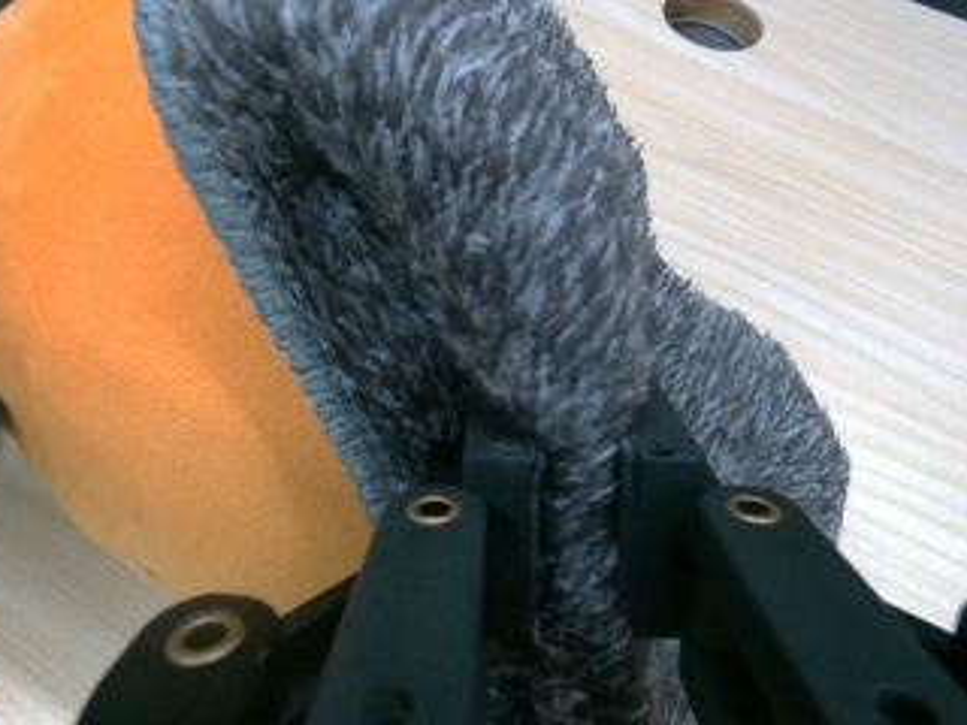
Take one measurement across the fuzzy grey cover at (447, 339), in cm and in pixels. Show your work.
Physical span ≈ 4.8 cm
Edges: (319, 415), (647, 222)
Apparent span = √((647 - 319)² + (415 - 222)²) = 381 px
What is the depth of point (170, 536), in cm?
9.2
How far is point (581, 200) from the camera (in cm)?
7.6
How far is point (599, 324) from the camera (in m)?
0.077
